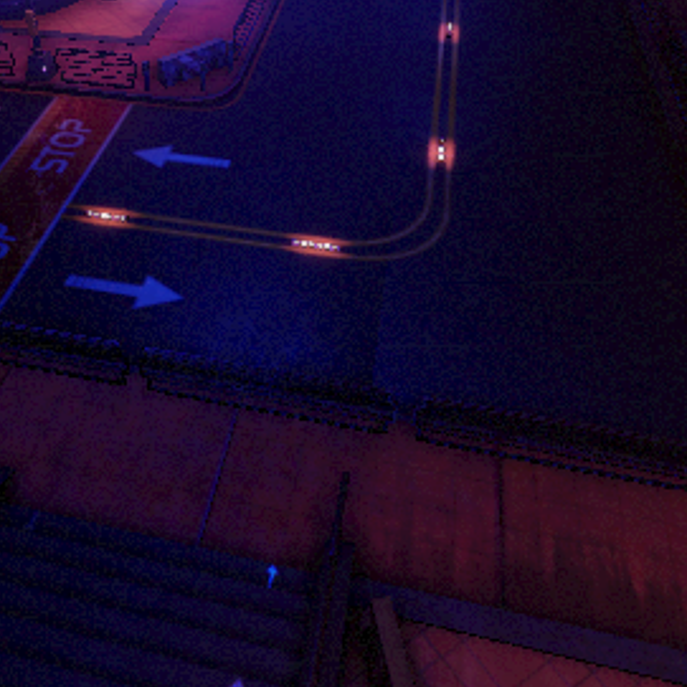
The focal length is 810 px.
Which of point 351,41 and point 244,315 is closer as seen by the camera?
point 244,315

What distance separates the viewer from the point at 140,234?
20313 mm

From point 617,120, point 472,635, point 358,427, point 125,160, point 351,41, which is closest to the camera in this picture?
point 472,635

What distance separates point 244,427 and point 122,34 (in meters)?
18.0

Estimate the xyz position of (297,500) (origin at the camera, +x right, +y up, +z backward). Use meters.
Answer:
(-0.96, -2.68, -15.47)

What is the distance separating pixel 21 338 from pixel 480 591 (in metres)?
10.6

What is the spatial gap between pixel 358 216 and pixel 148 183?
5919 mm

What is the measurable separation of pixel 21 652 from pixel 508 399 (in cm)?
1036

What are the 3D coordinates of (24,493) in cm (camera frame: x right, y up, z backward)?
(-596, -268, -1496)

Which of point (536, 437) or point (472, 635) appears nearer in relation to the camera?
point (472, 635)

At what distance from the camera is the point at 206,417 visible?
16467mm

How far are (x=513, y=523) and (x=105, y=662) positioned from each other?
741cm

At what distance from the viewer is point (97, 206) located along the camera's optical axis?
68.7 ft

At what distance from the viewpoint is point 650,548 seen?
51.1 ft

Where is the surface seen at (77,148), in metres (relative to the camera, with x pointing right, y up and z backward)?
(-7.99, 5.84, -22.72)

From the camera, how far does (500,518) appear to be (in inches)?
617

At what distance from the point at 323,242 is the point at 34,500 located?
31.0 feet

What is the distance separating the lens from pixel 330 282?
64.5 ft

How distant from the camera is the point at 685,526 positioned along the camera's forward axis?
52.3ft

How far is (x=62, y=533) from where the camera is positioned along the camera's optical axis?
47.2 feet

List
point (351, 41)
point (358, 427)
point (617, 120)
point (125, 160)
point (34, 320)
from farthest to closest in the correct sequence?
point (351, 41), point (617, 120), point (125, 160), point (34, 320), point (358, 427)

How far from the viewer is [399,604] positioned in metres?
14.3

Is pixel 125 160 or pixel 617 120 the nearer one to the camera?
pixel 125 160
